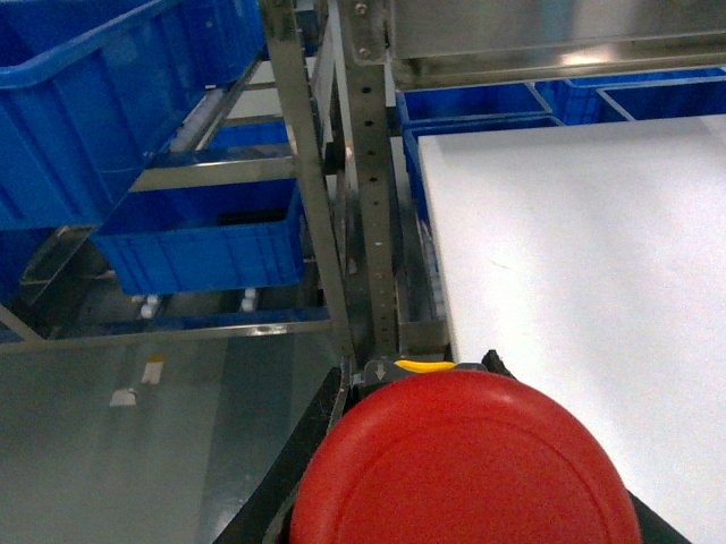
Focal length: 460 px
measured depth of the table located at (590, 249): 0.417 m
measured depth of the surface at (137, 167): 0.604 m
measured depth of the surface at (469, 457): 0.061 m
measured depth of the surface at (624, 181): 0.471 m
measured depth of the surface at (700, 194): 0.455 m
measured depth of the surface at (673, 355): 0.346 m
